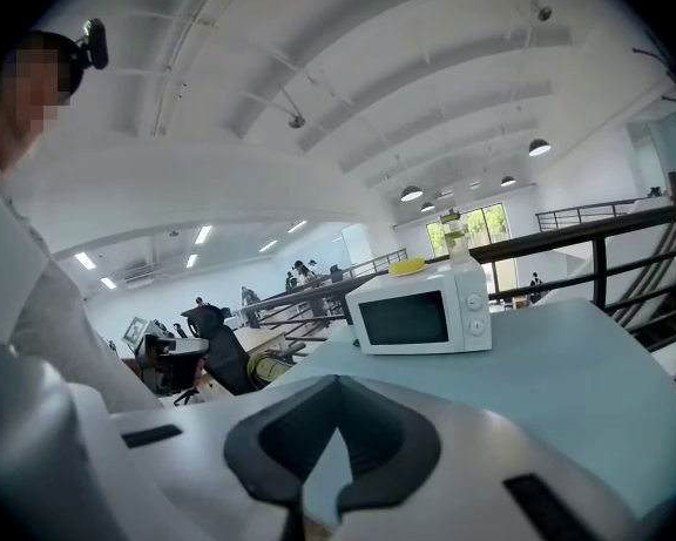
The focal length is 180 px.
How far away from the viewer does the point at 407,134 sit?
10.987 ft

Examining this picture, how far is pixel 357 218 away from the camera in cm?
463.4

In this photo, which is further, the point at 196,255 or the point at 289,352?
the point at 196,255

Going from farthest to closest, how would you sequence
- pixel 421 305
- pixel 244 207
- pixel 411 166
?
pixel 411 166 → pixel 244 207 → pixel 421 305

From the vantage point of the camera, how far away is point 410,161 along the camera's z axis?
4.490 meters

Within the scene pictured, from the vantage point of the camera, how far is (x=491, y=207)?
4907 millimetres

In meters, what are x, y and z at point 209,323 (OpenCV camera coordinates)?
(-0.646, 0.254, 0.753)

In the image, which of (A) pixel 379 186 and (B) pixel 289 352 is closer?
(B) pixel 289 352

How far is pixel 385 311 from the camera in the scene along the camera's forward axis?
1.746 feet

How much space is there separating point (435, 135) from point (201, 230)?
18.764 feet

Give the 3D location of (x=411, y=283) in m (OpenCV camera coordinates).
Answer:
(0.204, 0.034, 0.470)

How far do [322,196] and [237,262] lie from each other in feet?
12.148

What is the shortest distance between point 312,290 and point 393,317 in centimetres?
81.0

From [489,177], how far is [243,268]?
28.374ft

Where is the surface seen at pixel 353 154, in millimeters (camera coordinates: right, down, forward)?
(373, -2858, 3956)

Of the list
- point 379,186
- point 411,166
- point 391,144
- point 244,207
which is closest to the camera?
point 244,207

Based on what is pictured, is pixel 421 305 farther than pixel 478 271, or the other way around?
pixel 421 305

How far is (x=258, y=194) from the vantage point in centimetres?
245.6

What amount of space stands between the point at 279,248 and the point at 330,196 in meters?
3.093

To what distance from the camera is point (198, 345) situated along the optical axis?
24.5 centimetres

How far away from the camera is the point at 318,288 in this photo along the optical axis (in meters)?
1.213

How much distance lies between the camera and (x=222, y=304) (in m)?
4.986

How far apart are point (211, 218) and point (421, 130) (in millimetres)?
4340
